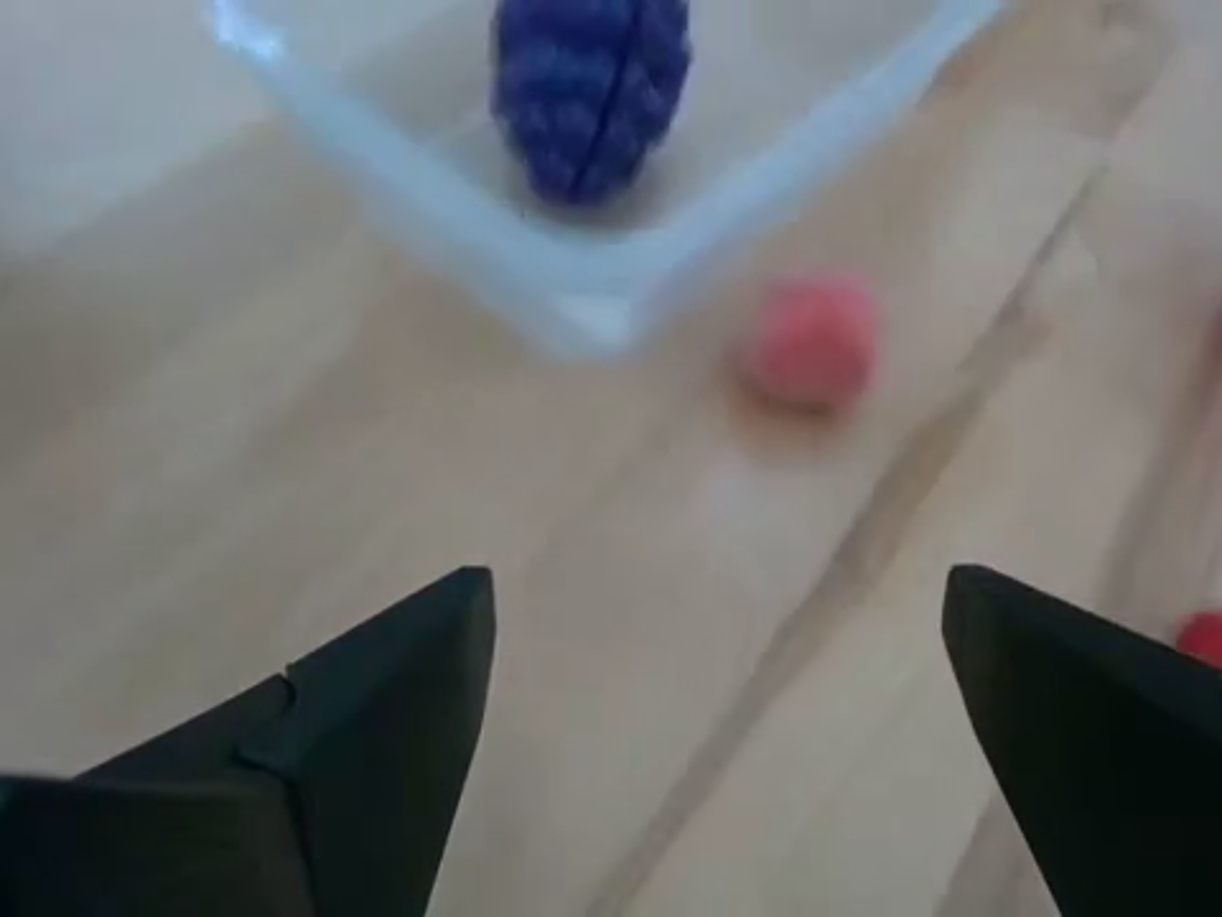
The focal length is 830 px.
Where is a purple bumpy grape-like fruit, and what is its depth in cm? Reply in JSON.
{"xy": [591, 54], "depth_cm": 18.4}
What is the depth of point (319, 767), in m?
0.06
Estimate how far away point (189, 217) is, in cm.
19.8
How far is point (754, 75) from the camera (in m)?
0.25
